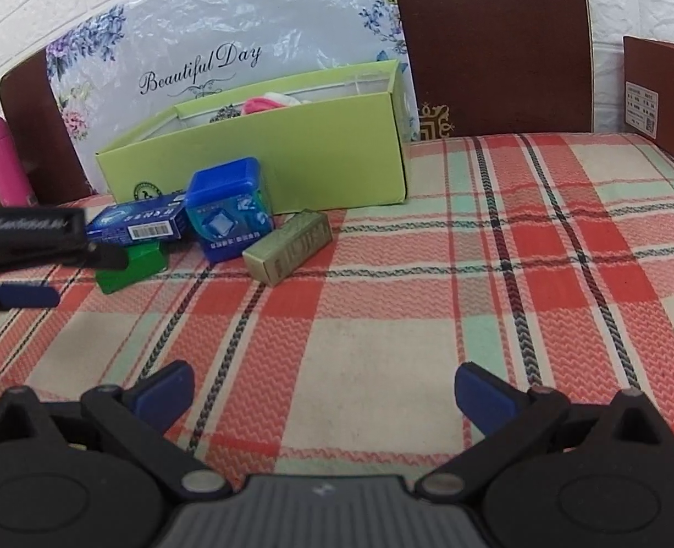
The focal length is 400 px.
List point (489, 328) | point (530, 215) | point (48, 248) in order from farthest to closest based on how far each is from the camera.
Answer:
point (530, 215) > point (489, 328) > point (48, 248)

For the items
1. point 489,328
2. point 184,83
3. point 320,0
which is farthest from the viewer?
point 184,83

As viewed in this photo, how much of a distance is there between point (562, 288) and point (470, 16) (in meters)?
0.303

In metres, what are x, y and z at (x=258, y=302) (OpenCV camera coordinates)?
(-0.048, 0.018, 0.248)

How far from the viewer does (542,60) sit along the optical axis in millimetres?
352

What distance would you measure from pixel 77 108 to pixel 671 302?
2.210 ft

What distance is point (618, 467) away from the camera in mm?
52

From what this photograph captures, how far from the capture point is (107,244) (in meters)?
0.214

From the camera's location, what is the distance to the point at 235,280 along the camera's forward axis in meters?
0.272

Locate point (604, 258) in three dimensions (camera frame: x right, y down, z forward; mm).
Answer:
(168, -8, 217)

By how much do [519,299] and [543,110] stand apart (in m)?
0.291

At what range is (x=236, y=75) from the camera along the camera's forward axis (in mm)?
417

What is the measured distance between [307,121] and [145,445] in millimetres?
257

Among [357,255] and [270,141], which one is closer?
[357,255]

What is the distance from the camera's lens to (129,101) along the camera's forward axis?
17.72 inches

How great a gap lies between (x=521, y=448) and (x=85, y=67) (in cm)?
60.1

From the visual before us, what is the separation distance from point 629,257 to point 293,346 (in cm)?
21.4

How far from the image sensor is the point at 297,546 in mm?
44

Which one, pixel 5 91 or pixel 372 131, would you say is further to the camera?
pixel 5 91

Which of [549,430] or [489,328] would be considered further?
[489,328]

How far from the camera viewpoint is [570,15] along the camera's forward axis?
0.314m

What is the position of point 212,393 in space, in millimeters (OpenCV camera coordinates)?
(-63, 61, 194)

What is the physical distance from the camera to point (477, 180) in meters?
0.320
